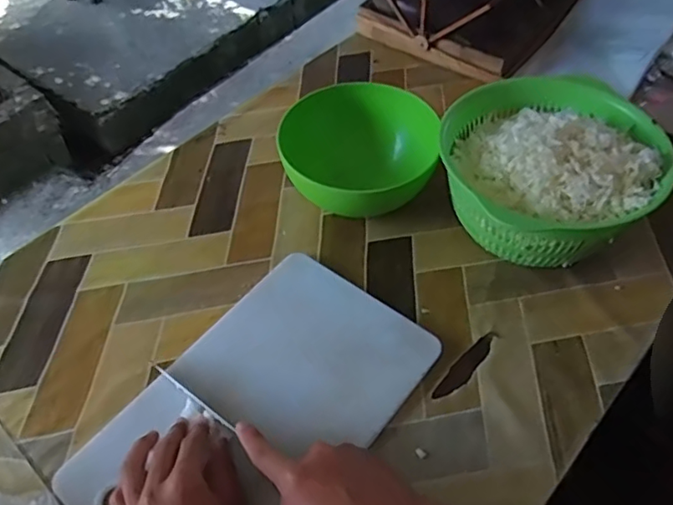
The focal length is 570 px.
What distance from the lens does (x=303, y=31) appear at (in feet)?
8.672

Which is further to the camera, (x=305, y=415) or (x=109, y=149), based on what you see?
(x=109, y=149)

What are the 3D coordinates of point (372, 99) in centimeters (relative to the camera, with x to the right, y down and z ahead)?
(4.3, -18.5, 69.5)

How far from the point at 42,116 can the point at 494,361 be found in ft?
6.669

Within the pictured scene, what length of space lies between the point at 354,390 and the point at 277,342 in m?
0.086

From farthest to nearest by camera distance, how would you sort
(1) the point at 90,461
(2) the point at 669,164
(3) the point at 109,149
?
1. (3) the point at 109,149
2. (2) the point at 669,164
3. (1) the point at 90,461

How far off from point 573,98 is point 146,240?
51.4cm

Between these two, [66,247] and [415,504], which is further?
[66,247]

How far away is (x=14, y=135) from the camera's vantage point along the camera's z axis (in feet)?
6.592

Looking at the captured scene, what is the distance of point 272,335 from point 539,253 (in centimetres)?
27.4

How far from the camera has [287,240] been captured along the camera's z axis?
66.4 cm

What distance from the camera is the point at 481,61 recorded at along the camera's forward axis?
2.693 feet

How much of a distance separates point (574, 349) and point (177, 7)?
2598 millimetres

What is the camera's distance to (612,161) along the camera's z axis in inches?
21.52

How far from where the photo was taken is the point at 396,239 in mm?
669

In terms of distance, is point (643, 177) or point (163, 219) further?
point (163, 219)

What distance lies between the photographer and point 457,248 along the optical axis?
0.645m

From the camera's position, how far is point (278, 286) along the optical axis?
593 mm

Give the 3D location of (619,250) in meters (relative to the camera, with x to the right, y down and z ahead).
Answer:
(0.307, -0.002, 0.634)

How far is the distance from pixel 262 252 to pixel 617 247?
39.2 cm

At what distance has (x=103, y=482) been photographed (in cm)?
49.3

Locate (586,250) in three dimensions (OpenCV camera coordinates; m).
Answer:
(0.246, -0.002, 0.572)

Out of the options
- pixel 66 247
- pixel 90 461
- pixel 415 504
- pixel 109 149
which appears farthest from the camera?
pixel 109 149
